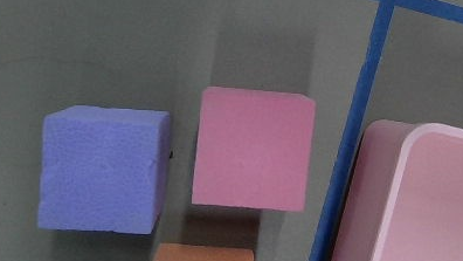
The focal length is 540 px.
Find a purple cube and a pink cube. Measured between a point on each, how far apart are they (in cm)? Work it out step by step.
Purple cube: pixel (105, 156), depth ~ 27.8 cm
Pink cube: pixel (254, 132), depth ~ 28.2 cm
Gap across the image ~ 7.7 cm
Depth gap = 28.2 - 27.8 = 0.4 cm
Straight-line distance = sqrt(gap across the image**2 + depth gap**2) = sqrt(7.7**2 + 0.4**2) = 7.7 cm
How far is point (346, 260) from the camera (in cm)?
30.0
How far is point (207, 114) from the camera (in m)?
0.281
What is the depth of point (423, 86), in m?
0.346
